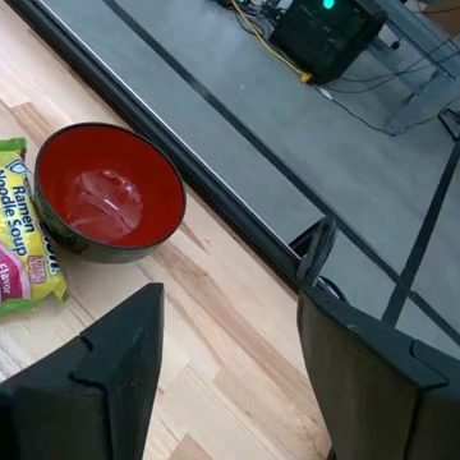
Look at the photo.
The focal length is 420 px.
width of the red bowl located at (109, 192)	11.6 cm.
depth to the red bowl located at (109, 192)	33.7 cm.
